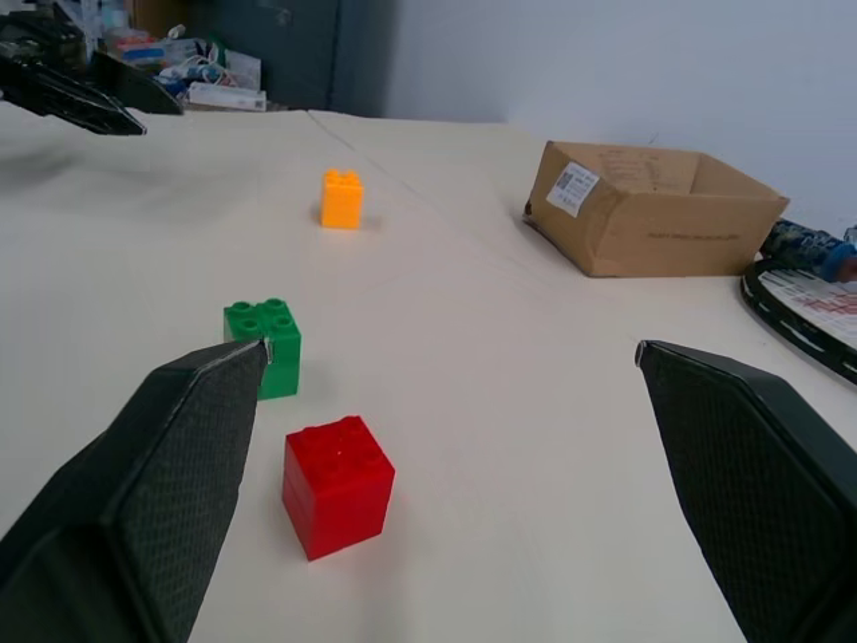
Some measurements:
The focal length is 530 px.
The physical width of the orange-yellow brick at pixel [343, 188] comes out to 3.2 cm.
Comparing the red cube at pixel [338, 478] with the orange-yellow brick at pixel [343, 188], the object at greater depth is the orange-yellow brick.
